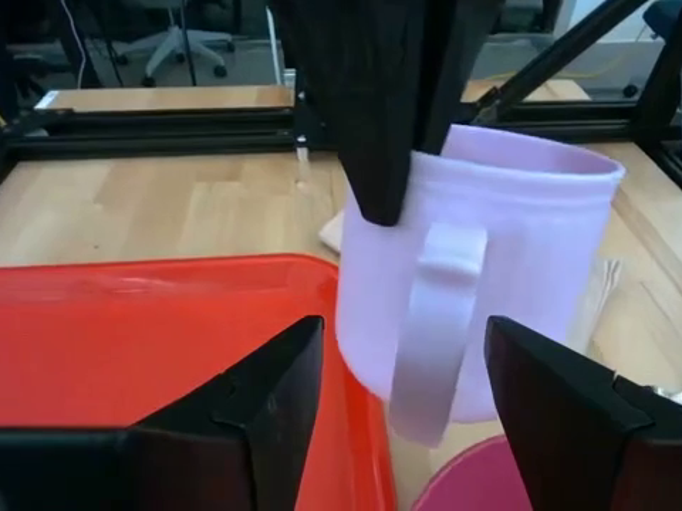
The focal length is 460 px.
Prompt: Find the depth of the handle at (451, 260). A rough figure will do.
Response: approximately 0.10 m

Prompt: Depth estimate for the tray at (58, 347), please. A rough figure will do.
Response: approximately 0.33 m

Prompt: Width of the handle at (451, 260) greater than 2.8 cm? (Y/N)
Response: N

